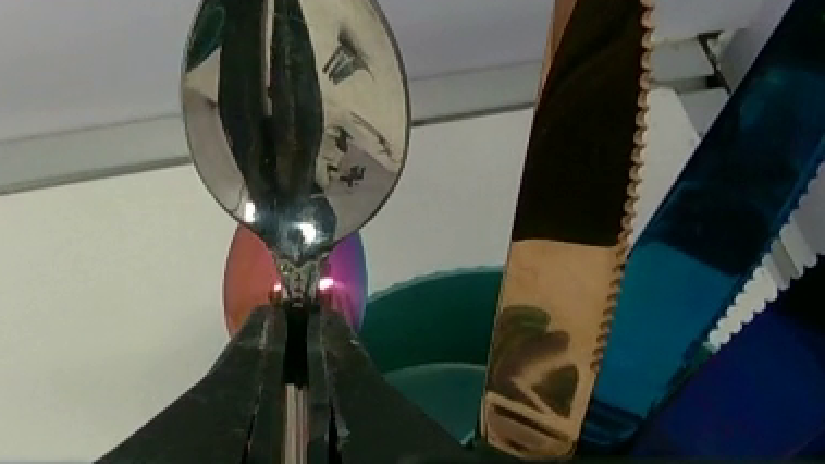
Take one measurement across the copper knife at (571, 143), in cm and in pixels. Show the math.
True span ≈ 1.6 cm
Edge pixels: (530, 136), (640, 157)
Span in the image = sqrt((640 - 530)^2 + (157 - 136)^2) = 112 px
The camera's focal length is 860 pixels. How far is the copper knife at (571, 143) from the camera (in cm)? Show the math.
Depth = focal length * true span / span in the image = 860 * 1.6 / 112 = 12.3 cm
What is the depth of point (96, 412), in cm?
29.3
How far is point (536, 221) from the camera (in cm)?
13.5
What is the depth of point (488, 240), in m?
0.331
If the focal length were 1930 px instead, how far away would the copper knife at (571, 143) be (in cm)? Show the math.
Depth = focal length * true span / span in the image = 1930 * 1.6 / 112 = 27.6 cm
